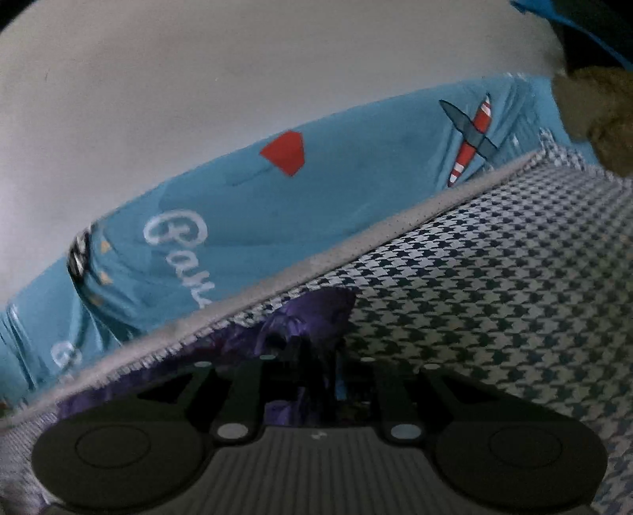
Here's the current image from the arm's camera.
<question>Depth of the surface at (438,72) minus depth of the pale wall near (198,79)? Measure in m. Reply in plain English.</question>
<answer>Just about 0.098 metres.</answer>
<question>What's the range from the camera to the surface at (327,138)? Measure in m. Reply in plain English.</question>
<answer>That's 0.361 metres.</answer>
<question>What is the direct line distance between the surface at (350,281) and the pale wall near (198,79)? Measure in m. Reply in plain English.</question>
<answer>approx 0.372 metres</answer>
